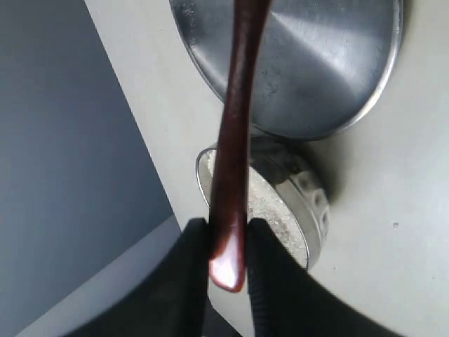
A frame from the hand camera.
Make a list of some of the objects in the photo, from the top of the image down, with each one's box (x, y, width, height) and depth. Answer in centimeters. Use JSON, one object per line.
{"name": "round metal plate", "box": [170, 0, 233, 139], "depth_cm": 24.2}
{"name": "metal cup", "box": [196, 136, 133, 133], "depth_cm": 26.4}

